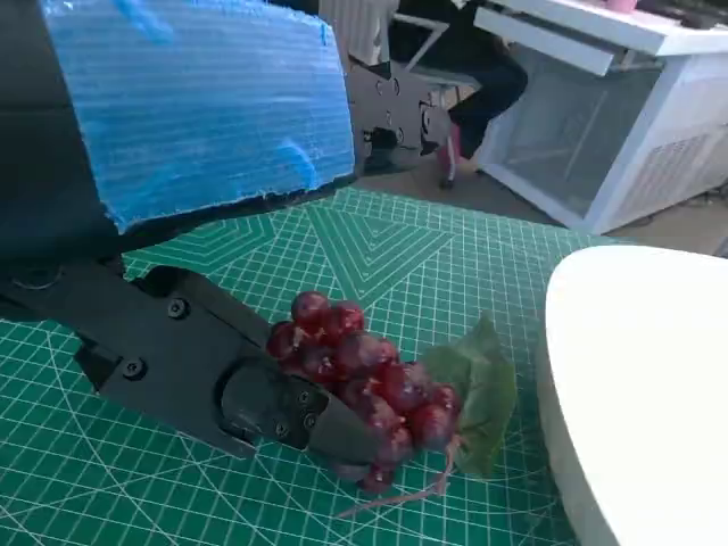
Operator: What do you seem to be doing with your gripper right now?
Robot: Picking up a bunch of grapes
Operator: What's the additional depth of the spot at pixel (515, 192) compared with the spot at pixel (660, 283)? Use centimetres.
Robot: 158.0 centimetres.
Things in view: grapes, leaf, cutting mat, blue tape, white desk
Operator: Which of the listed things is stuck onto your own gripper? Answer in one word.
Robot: Tape
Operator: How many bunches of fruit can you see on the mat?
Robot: Just one
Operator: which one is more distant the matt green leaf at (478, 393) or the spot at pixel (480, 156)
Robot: The spot at pixel (480, 156).
